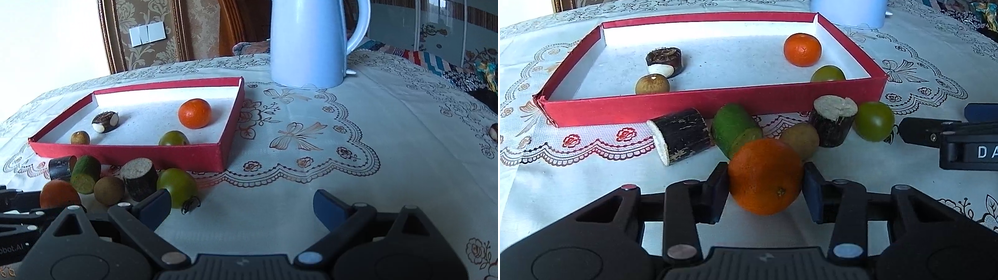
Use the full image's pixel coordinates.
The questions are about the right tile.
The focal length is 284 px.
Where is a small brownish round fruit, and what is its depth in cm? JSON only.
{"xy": [801, 139], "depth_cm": 19.2}
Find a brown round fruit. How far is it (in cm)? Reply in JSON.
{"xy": [652, 83], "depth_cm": 22.9}
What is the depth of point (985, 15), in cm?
107.3
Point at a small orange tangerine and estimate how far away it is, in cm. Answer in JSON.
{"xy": [801, 50], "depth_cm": 30.6}
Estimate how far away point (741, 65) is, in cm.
31.6
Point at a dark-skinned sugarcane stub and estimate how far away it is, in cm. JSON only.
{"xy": [680, 135], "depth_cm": 18.0}
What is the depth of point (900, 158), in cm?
20.7
